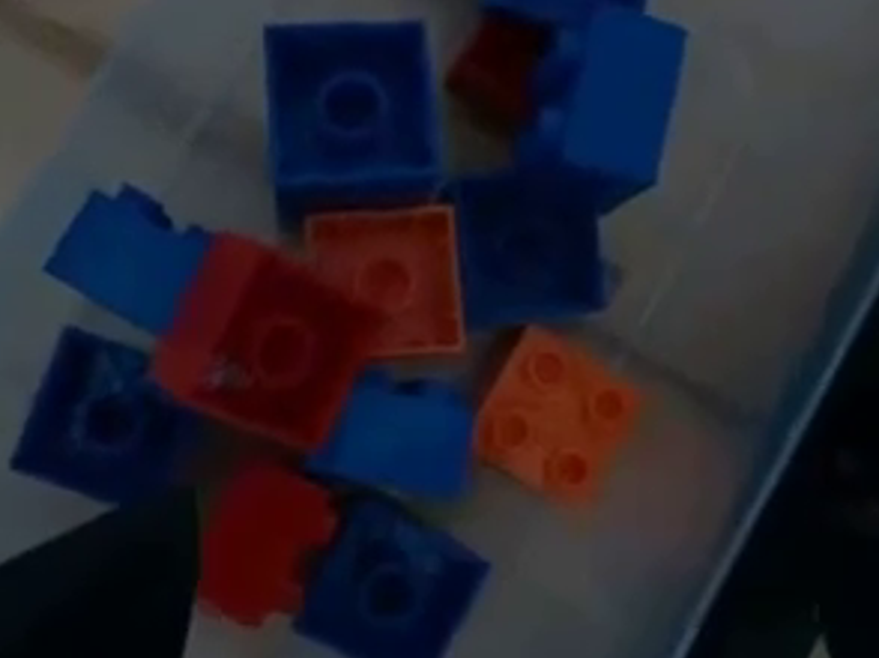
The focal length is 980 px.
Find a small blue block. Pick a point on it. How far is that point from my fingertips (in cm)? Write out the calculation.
Where the fingertips would meet: at (514, 524), depth ≈ 10.9 cm
Small blue block: at (396, 581), depth ≈ 21.0 cm
Forward = object depth − fingertip depth = 21.0 − 10.9 = 10.1 cm
Right of the fingertips ≈ -1.6 cm
Down from the fingertips ≈ 3.0 cm
Straight-line distance = √(forward² + right² + down²) = √(10.1² + (-1.6)² + 3.0²) = 10.7 cm
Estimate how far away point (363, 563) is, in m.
0.208
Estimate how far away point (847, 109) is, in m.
0.255
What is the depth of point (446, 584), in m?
0.211
